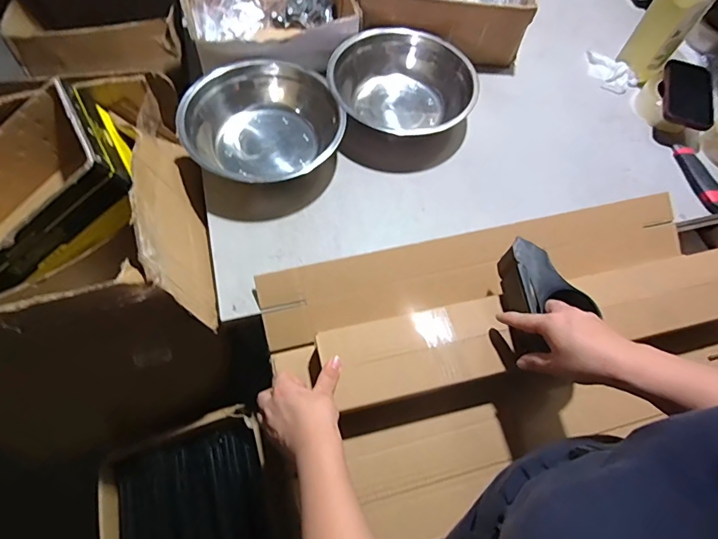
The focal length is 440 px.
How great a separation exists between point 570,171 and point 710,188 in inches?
9.16

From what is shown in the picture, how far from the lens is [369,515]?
0.521m

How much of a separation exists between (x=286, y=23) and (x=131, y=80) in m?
0.360

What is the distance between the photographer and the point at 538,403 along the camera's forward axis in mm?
595

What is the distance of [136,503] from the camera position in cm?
71.8

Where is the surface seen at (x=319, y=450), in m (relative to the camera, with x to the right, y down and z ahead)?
(-0.039, 0.178, 0.432)

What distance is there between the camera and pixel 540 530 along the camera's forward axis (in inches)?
10.83

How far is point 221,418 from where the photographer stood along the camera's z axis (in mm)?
727

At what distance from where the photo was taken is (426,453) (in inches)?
22.35

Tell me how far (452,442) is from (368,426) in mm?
113

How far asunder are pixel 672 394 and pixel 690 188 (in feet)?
1.690

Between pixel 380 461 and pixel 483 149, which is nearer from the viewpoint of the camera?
pixel 380 461

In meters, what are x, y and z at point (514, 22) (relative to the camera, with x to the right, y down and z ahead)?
(0.278, -0.442, 0.782)

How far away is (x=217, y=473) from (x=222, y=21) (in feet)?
2.752

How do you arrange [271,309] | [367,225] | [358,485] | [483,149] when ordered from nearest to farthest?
[358,485] < [271,309] < [367,225] < [483,149]

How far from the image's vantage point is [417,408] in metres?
0.593

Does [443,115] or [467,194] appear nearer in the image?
[467,194]

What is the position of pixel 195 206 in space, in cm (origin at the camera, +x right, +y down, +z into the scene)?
(-25.9, -10.0, 69.2)

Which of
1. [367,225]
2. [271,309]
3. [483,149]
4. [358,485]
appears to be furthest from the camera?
[483,149]

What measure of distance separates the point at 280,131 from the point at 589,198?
54.8 centimetres

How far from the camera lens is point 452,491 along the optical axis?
55.3 cm

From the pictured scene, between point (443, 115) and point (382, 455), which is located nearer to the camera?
point (382, 455)

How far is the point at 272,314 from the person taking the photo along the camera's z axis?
60.8cm
